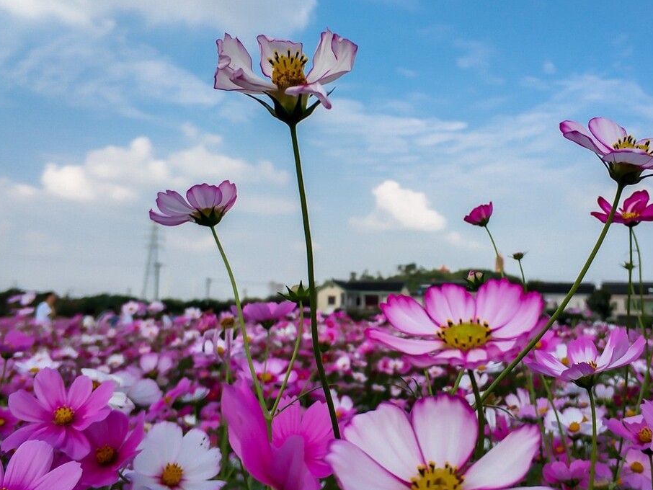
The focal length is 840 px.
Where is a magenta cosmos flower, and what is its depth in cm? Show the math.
Pixel: (461, 323)
Edges: (366, 334), (541, 314)
Size in the image = √((541 - 366)² + (334 - 314)²) = 176 px
Physical size ≈ 6.9 cm
Depth = focal length · physical size / size in the image = 840 · 6.9 / 176 = 32.9 cm
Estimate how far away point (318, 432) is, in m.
0.364
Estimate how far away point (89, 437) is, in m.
0.467
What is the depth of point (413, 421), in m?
0.300
